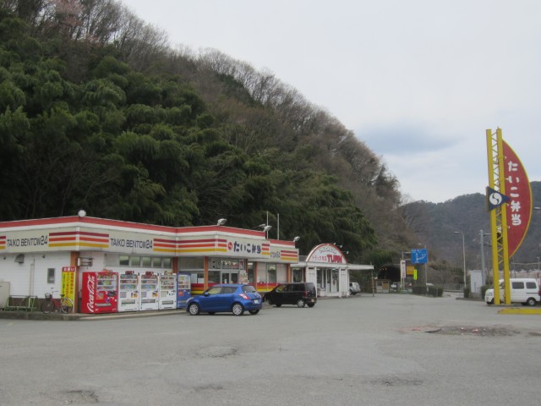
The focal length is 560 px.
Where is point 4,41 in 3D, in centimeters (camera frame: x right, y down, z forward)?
(-1924, -1165, 4081)

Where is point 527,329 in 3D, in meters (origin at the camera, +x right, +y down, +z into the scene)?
(8.30, 4.08, 18.19)

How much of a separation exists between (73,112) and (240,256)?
1431 cm

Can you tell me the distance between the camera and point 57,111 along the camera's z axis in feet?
107

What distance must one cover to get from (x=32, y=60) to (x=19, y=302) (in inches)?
791

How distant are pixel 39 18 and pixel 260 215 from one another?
1123 inches

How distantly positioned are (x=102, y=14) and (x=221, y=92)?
20.6m

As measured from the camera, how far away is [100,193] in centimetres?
3509

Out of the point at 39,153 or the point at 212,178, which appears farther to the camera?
the point at 212,178

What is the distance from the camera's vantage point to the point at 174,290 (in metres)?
30.0

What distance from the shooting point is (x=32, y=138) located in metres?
31.3

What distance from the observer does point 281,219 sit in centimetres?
5459

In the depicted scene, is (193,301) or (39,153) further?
(39,153)

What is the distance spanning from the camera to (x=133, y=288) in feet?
90.2

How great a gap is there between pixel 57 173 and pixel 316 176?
43745mm

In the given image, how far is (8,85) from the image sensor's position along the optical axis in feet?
102

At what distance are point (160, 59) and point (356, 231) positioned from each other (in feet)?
102

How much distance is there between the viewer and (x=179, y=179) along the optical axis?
40.0m

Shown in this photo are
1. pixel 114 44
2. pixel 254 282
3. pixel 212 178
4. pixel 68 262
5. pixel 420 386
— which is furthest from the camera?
pixel 114 44

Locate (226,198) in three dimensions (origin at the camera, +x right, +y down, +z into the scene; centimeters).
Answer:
(-355, -38, 4597)

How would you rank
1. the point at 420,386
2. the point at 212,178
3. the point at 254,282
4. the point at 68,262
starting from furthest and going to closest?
the point at 212,178, the point at 254,282, the point at 68,262, the point at 420,386

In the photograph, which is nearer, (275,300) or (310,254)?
(275,300)

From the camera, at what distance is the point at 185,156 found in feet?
132
